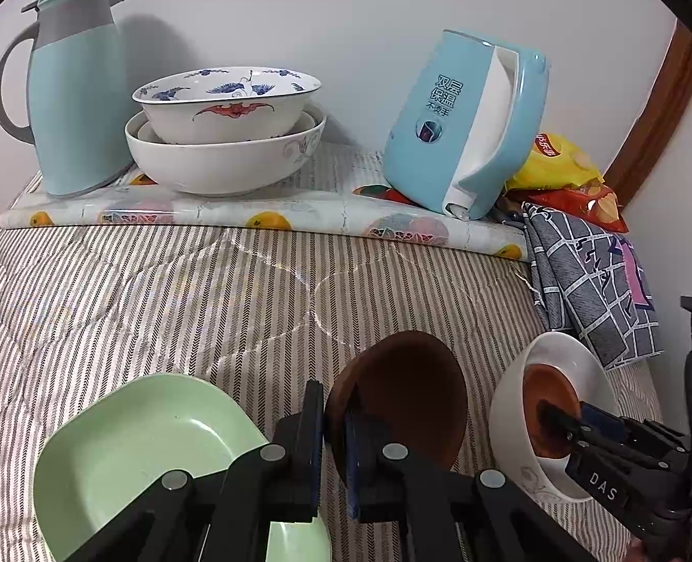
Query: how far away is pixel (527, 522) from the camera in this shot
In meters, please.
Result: 0.045 meters
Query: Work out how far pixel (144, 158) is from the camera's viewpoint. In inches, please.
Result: 8.0 inches
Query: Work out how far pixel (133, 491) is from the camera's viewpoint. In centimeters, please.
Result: 11.2 centimeters
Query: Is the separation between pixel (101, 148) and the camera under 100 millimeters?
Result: no
